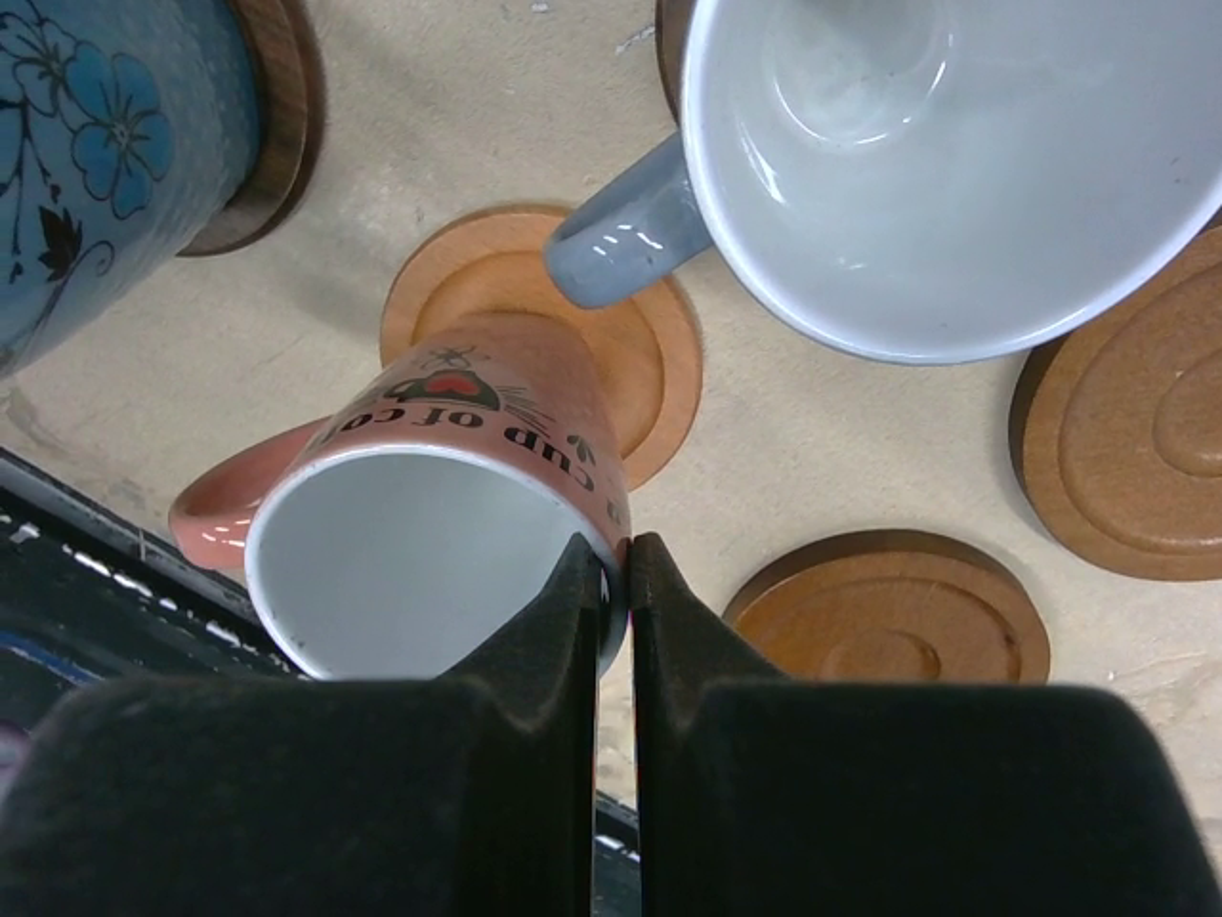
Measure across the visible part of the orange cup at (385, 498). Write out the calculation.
Real span ≈ 9.7 cm
Opposite edges: (172, 508), (626, 488)
Span in pixels = √((626 - 172)² + (508 - 488)²) = 454 px
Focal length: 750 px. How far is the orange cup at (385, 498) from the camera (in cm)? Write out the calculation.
Depth = focal length × real span / span in pixels = 750 × 9.7 / 454 = 16.0 cm
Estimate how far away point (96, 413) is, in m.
0.237
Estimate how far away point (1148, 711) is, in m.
0.263
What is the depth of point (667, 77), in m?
0.168
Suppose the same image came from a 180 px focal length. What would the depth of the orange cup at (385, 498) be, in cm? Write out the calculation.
Depth = focal length × real span / span in pixels = 180 × 9.7 / 454 = 3.8 cm
